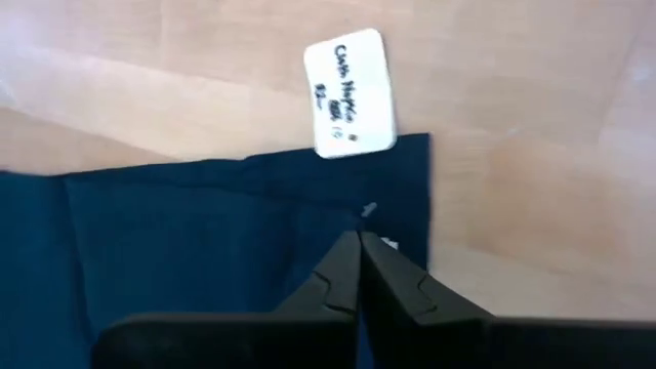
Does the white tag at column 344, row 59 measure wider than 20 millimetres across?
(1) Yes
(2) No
1

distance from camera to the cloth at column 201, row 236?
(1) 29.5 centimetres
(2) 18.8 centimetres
2

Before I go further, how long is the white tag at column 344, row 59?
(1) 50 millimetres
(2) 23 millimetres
1

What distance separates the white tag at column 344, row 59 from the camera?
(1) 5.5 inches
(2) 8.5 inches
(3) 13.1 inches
1

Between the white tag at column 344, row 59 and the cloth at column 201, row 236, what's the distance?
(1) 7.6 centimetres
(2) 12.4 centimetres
2

